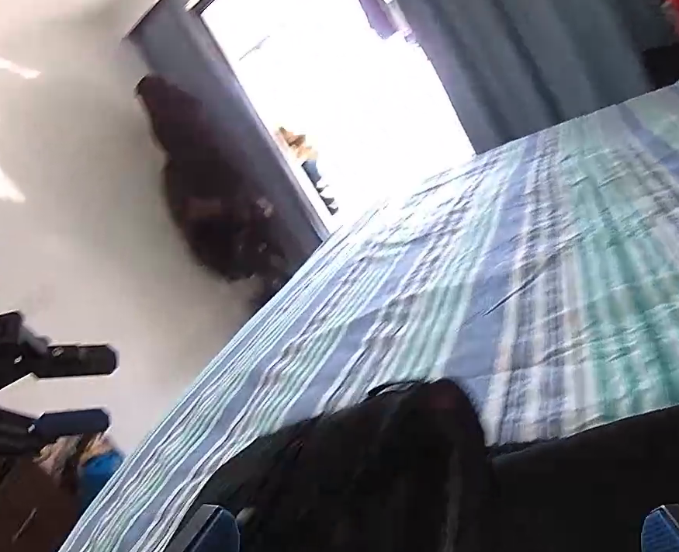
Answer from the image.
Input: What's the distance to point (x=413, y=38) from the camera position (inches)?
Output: 92 inches
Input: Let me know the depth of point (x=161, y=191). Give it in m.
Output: 2.77 metres
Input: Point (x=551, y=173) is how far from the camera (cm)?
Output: 95 centimetres
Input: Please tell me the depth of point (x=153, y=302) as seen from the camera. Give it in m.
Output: 2.50 metres
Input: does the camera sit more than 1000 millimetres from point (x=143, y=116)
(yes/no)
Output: Yes
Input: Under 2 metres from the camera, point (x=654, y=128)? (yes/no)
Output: Yes
